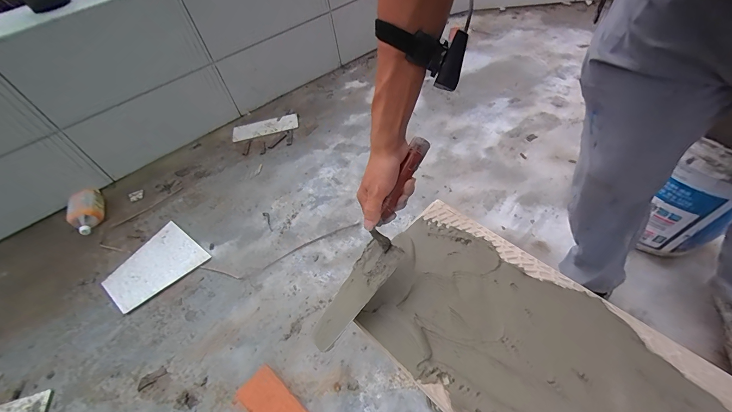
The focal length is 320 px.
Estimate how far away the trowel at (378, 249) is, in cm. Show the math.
Edges: (429, 143), (322, 351)
Physical size ~ 36.6 cm
Size in pixels = sqrt((429 - 322)**2 + (351 - 143)**2) = 234 px
Depth = focal length * physical size / size in pixels = 320 * 36.6 / 234 = 50.1 cm
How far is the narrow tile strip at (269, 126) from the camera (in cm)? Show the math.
Edges: (232, 135), (298, 120)
Physical size ~ 29.5 cm
Size in pixels = sqrt((298 - 232)**2 + (135 - 120)**2) = 68 px
Depth = focal length * physical size / size in pixels = 320 * 29.5 / 68 = 138.8 cm
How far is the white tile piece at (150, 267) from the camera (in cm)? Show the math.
Edges: (116, 306), (193, 239)
Physical size ~ 32.7 cm
Size in pixels = sqrt((193 - 116)**2 + (306 - 239)**2) = 102 px
Depth = focal length * physical size / size in pixels = 320 * 32.7 / 102 = 102.6 cm
